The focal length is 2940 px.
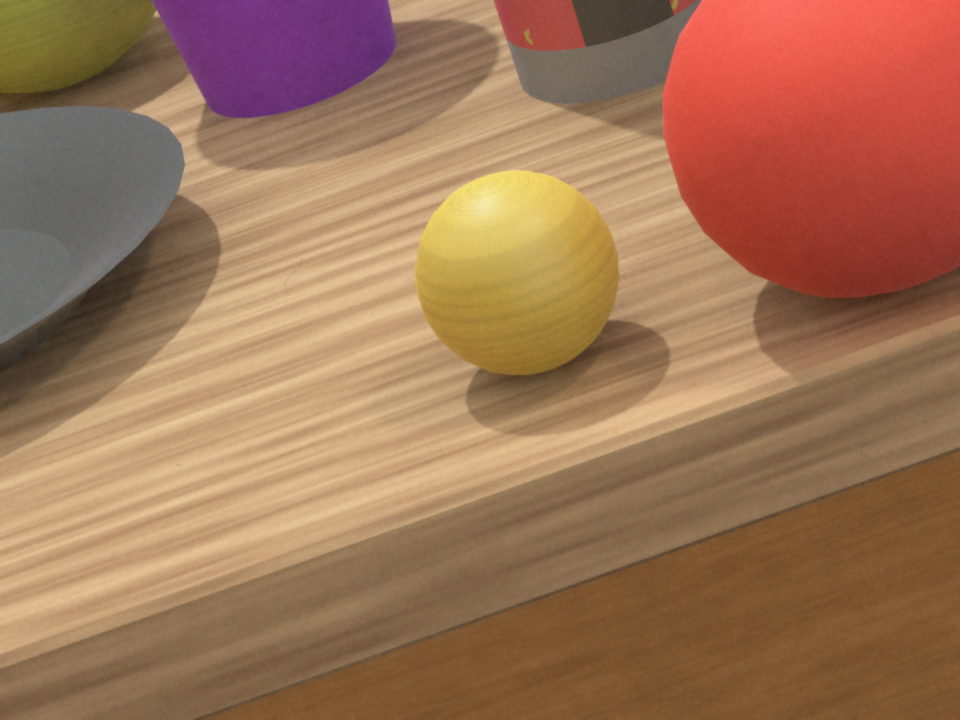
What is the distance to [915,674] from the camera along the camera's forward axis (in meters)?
1.617

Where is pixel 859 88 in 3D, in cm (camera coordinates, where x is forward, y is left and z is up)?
(56.3, -7.3, 5.2)

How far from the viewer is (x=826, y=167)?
0.566 metres

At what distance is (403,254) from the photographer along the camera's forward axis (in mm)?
695

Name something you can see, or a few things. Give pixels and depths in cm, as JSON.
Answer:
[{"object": "ball", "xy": [517, 272], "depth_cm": 59.6}]

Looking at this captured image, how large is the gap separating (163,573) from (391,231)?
0.466ft

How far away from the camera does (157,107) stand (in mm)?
831

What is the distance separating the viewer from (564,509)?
592mm

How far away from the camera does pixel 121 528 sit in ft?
2.026

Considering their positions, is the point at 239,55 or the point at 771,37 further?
the point at 239,55

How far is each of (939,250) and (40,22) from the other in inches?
13.25

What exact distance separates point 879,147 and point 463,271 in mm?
90

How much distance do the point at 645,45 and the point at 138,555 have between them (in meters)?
0.207

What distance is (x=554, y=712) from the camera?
158.9cm

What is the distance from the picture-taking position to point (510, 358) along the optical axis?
23.85 inches

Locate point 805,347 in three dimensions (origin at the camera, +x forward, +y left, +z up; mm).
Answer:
(597, -66, 3)

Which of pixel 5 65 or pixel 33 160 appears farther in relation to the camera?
pixel 5 65

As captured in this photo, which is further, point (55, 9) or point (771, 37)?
point (55, 9)
